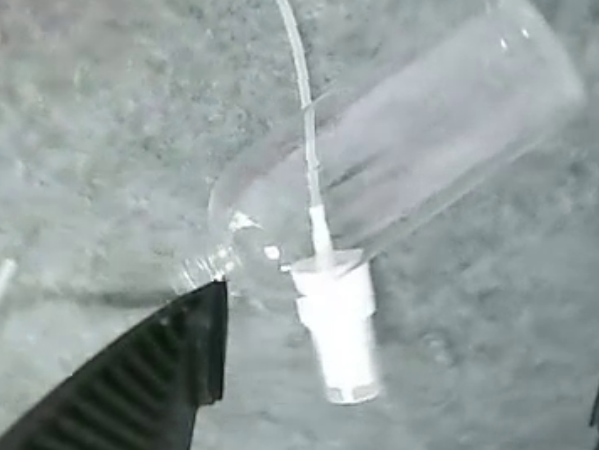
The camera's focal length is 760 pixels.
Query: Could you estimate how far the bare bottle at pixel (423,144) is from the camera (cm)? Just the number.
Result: 22.8
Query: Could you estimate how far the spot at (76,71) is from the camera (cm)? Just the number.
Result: 23.2
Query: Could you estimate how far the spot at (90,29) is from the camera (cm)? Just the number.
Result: 22.8
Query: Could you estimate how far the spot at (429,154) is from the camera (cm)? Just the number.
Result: 22.9
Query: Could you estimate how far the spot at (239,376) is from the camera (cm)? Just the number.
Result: 25.3
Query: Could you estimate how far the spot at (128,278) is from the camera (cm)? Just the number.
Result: 24.8
